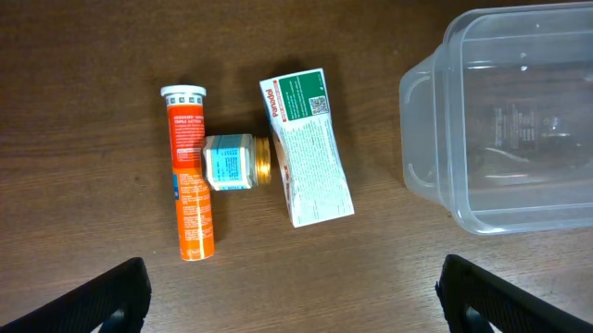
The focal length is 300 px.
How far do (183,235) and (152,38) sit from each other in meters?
0.168

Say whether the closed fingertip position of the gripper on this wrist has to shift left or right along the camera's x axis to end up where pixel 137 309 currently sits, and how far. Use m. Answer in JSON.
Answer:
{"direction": "left", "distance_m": 0.047}

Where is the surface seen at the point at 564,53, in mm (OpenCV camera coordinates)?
(246, -105, 274)

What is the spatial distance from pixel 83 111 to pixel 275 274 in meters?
0.217

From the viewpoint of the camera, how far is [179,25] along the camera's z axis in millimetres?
255

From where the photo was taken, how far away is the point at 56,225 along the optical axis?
25.5cm

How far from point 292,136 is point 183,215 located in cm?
10.5

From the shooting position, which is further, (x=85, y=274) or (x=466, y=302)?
(x=85, y=274)

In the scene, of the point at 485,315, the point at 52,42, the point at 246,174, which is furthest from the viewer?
the point at 52,42

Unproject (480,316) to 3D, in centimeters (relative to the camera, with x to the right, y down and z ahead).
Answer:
(4.8, 3.9, 7.8)

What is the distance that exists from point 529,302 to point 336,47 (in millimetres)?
244

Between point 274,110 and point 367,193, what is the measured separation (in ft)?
0.374

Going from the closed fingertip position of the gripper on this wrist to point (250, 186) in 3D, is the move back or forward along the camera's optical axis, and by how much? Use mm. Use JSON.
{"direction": "forward", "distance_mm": 139}

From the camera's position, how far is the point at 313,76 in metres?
0.237

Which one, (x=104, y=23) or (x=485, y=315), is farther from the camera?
(x=104, y=23)

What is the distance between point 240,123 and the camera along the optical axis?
0.263 metres

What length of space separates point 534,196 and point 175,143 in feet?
1.085

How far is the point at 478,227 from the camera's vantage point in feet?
0.585

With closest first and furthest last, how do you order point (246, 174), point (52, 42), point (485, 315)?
point (485, 315) < point (246, 174) < point (52, 42)

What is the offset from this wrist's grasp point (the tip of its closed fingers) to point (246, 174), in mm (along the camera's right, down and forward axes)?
(-38, -28, 132)

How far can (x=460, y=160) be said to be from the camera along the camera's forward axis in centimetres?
17.5

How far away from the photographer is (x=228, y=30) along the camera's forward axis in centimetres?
25.8

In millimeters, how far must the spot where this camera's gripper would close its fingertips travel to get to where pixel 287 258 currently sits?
184

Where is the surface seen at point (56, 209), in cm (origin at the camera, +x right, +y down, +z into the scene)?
(-20.7, 3.6, 25.5)

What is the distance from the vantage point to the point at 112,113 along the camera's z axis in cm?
25.4

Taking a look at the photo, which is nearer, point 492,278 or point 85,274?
point 492,278

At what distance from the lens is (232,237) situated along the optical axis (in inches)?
10.54
